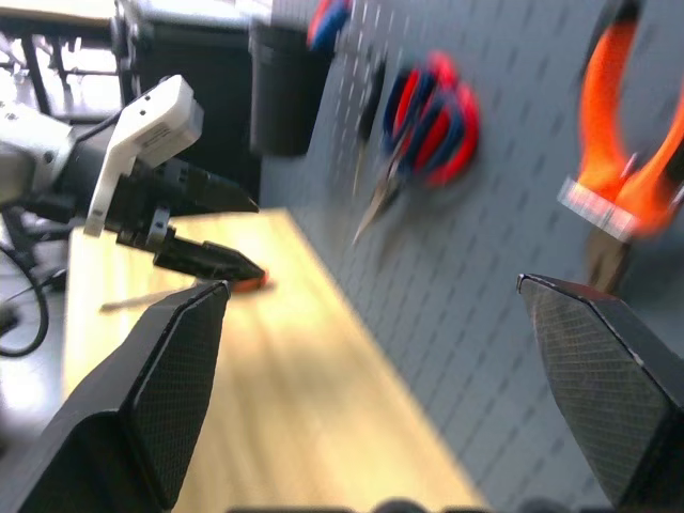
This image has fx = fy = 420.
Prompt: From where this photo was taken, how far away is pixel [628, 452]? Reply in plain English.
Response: It's 6.7 centimeters away.

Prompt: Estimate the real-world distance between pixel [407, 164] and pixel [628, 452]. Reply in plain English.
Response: It's about 26.8 centimeters.

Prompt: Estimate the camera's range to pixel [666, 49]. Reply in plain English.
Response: Pixel [666, 49] sits about 18.0 centimeters away.

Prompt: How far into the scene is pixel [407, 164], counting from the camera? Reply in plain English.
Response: Its depth is about 31.5 centimeters.

